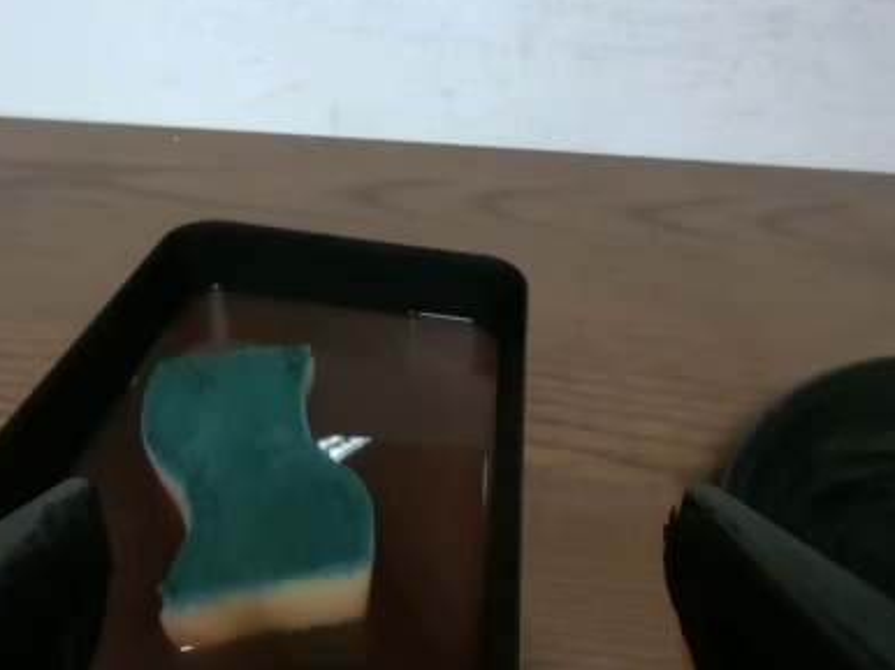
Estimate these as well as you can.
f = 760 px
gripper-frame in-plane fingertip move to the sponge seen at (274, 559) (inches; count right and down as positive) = (-1, +5)
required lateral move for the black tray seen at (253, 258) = left
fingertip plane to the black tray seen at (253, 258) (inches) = 11
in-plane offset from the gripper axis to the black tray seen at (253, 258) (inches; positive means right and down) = (-3, +4)
